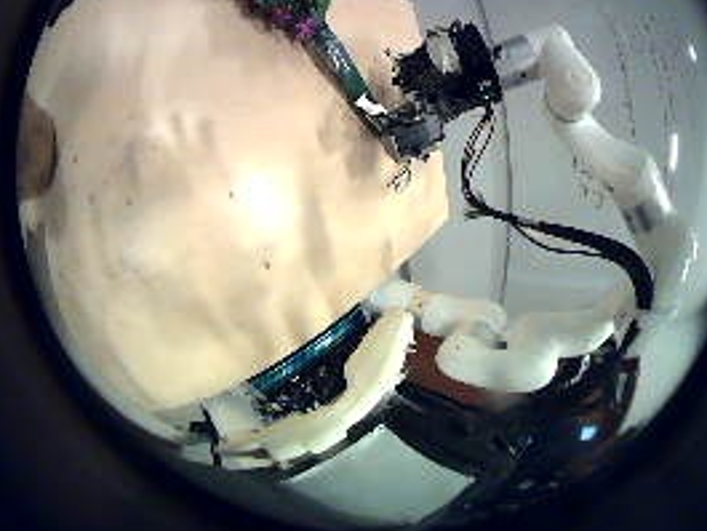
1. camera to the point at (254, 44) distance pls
Approximately 15.0 centimeters.
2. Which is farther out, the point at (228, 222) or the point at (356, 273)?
The point at (356, 273).
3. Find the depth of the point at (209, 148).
Approximately 19.6 centimeters.
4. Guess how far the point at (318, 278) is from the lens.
Approximately 38.0 centimeters.
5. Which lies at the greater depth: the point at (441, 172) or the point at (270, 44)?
The point at (441, 172).
